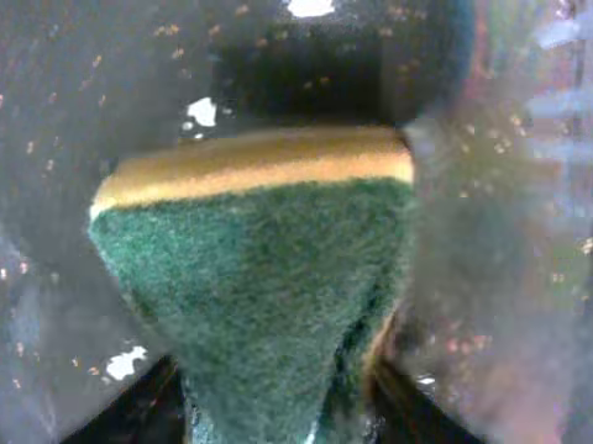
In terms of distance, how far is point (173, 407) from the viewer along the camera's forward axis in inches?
2.98

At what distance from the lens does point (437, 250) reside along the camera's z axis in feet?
0.31

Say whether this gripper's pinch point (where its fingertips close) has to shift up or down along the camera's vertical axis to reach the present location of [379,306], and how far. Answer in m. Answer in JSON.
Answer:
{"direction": "up", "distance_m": 0.020}

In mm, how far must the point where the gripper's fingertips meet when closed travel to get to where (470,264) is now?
52

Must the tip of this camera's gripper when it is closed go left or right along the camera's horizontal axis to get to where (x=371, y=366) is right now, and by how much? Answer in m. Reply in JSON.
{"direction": "right", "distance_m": 0.020}

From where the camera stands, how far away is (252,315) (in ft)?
0.22

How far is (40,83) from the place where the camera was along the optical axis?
0.08 metres

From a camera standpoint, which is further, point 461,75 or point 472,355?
point 472,355

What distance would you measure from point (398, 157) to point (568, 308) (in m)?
0.07

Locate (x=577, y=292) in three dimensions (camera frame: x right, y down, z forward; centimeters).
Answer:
(6.6, 1.7, 9.8)

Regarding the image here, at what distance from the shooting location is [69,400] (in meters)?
0.10

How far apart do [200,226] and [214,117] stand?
31mm

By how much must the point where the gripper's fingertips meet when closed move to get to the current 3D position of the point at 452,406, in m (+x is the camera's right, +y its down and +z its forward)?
(0.047, 0.014, 0.013)

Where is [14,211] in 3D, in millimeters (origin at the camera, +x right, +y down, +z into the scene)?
(-64, -2, 87)

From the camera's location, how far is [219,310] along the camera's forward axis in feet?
0.22

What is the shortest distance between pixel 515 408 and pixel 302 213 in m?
0.09

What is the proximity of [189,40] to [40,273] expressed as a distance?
0.212 ft

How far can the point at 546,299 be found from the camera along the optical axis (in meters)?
0.10

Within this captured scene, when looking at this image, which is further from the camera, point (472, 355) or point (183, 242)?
point (472, 355)

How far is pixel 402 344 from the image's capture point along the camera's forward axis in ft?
0.33

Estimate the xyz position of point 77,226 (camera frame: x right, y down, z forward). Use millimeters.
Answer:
(-50, 1, 88)

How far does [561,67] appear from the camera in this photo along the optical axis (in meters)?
0.08

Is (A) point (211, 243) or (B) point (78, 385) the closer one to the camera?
(A) point (211, 243)

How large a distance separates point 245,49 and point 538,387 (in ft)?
0.36

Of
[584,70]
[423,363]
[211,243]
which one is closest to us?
[211,243]

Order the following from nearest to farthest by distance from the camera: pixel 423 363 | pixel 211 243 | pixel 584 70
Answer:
pixel 211 243 → pixel 584 70 → pixel 423 363
